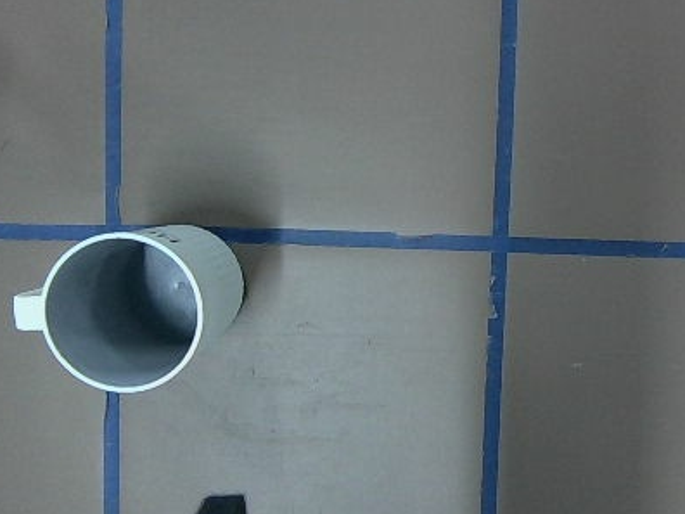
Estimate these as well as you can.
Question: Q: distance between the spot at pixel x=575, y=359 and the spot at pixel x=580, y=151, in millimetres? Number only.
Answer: 129

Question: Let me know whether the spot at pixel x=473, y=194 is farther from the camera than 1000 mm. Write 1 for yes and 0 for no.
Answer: 0

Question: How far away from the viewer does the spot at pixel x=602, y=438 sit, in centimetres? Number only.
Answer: 49.5

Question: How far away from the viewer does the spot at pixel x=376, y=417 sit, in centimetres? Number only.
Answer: 51.2

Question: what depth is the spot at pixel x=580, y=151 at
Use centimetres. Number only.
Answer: 47.8

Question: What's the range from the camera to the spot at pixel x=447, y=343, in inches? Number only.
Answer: 19.7

